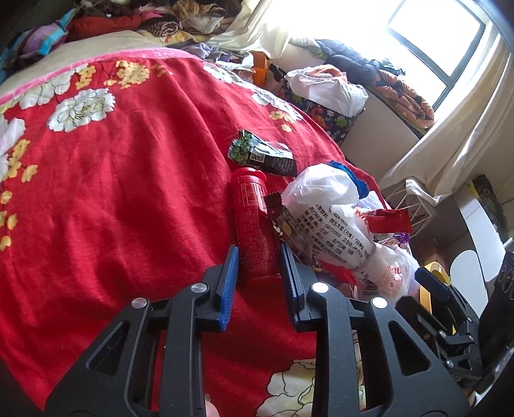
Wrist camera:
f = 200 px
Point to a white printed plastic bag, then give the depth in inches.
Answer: <327, 221>, 4.8 inches
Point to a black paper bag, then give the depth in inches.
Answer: I don't see any black paper bag in this image.
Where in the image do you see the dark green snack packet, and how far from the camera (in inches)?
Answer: <261, 154>, 7.4 inches
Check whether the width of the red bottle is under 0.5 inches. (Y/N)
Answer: N
